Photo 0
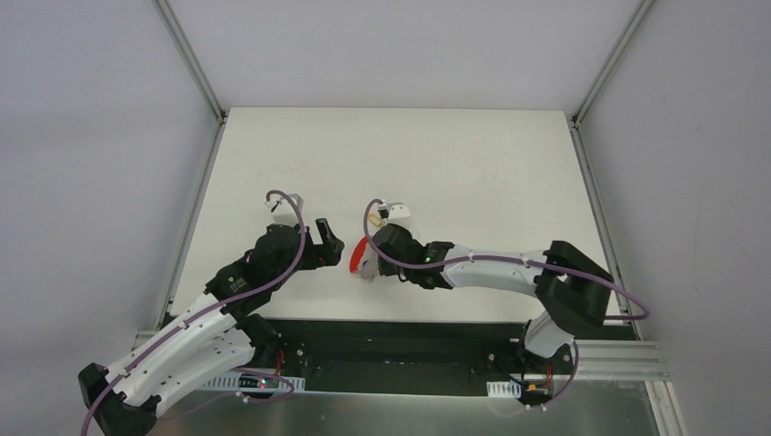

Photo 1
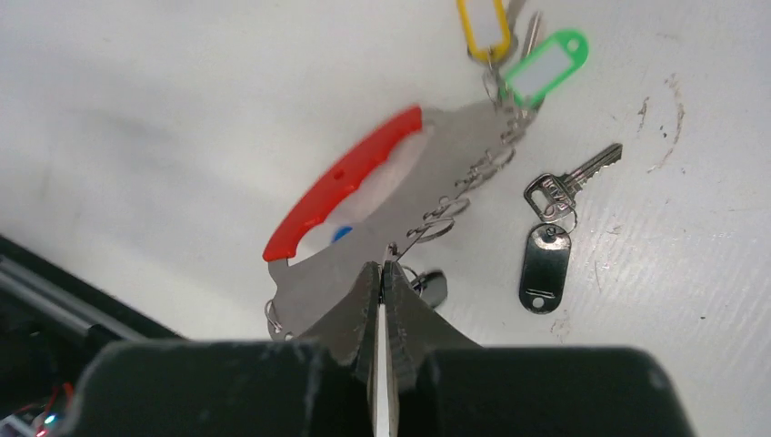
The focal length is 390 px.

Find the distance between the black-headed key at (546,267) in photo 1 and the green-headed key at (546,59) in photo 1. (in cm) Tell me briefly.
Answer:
About 10.8 cm, straight-line.
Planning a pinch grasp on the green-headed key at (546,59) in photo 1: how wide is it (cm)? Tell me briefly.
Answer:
Something like 2.2 cm.
